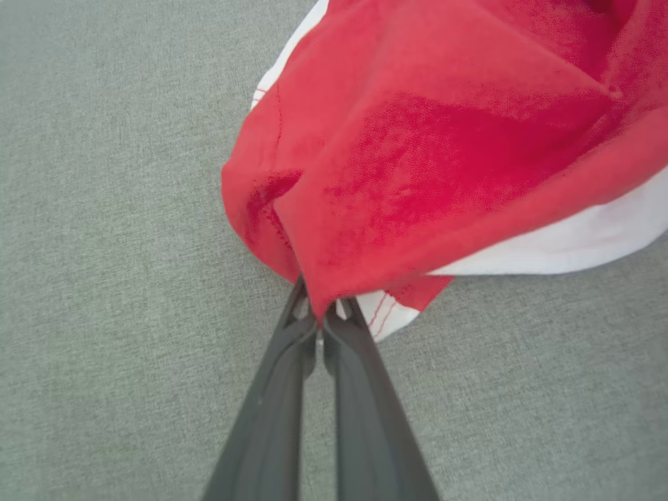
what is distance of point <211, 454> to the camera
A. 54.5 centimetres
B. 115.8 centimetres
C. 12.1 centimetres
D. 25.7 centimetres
C
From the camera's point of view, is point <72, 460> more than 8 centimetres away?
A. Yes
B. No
A
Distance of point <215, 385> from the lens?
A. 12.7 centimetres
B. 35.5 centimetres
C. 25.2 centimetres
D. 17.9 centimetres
A
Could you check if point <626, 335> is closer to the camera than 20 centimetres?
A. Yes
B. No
A
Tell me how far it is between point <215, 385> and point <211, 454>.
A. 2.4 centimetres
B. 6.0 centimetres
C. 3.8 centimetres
A
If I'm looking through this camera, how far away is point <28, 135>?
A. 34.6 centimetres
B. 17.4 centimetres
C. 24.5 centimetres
B
